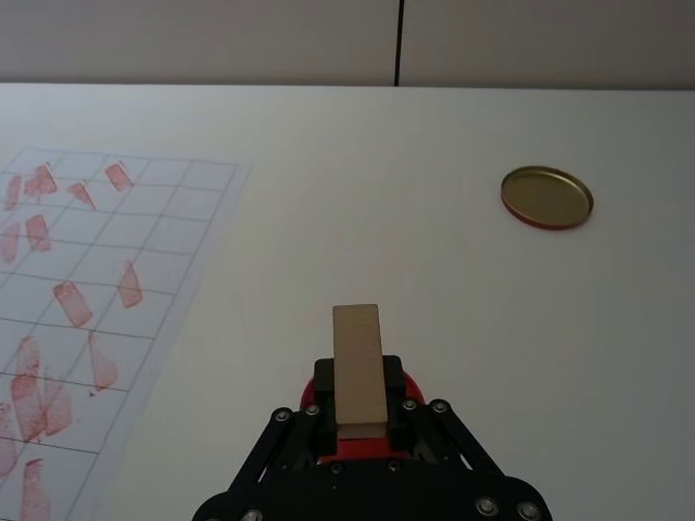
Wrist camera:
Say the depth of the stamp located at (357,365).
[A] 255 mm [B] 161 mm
B
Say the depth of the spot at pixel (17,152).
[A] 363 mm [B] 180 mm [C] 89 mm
A
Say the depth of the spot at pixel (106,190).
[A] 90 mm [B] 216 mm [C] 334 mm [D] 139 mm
C
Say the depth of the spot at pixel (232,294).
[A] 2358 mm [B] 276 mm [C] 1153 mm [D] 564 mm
B
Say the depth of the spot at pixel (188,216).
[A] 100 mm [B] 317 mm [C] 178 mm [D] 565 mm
B
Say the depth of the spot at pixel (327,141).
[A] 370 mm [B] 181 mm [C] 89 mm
A
